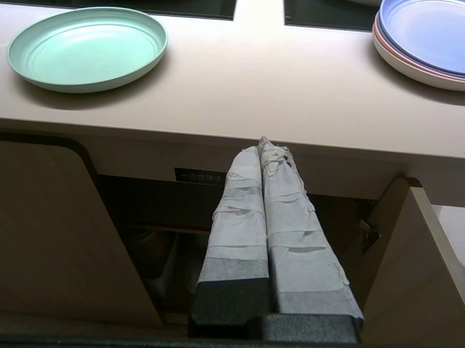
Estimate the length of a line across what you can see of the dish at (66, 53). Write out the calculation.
Real size ≈ 19.2 cm
Opposite edges: (8, 62), (168, 38)
Apparent size = √((168 − 8)² + (62 − 38)²) = 162 px
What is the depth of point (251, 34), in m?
0.477
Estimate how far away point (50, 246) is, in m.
0.586
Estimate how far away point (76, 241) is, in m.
0.559
